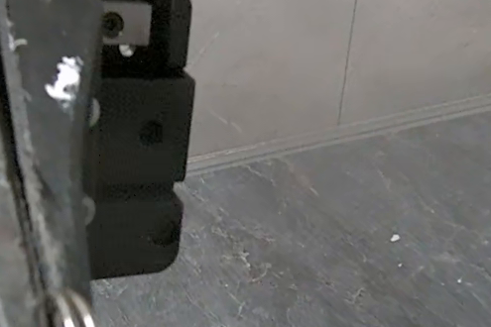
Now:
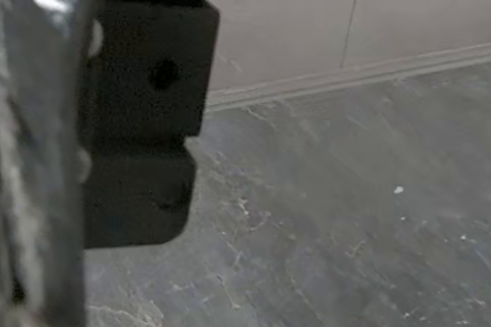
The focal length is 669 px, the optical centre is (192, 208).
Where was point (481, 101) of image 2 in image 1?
[473, 150]
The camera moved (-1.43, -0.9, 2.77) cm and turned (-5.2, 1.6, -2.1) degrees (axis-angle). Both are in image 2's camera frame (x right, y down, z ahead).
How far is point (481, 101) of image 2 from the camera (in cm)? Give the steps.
Match in image 1: (473, 150)
Lens distortion: small, but non-square pixels can throw off triangulation
Estimated depth ~ 71.6 cm
